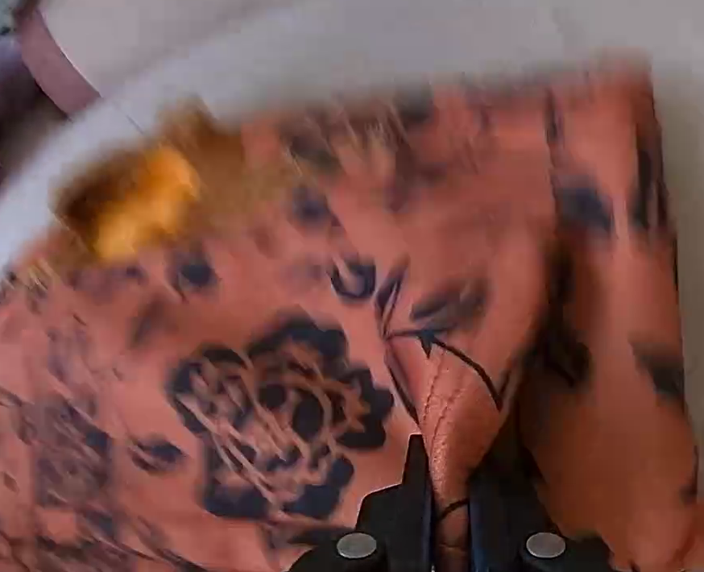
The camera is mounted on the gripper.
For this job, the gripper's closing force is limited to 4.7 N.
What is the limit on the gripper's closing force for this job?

The gripper's closing force is limited to 4.7 N.

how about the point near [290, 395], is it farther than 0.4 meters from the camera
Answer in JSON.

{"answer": false}

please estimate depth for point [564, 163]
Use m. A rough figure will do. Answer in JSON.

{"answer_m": 0.14}

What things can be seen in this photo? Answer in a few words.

Patterned fabric, gripper jaws, a blurry yellow-orange object, a pale surface

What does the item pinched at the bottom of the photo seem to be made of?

It seems to be made of soft fabric.

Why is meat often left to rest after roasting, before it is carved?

Resting helps the meat hold on to its juices when it is cut.

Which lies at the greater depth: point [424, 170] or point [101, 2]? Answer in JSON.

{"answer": "point [101, 2]"}

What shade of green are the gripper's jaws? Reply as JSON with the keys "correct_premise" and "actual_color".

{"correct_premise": false, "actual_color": "black"}

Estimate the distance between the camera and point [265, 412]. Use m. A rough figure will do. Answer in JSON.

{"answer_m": 0.16}

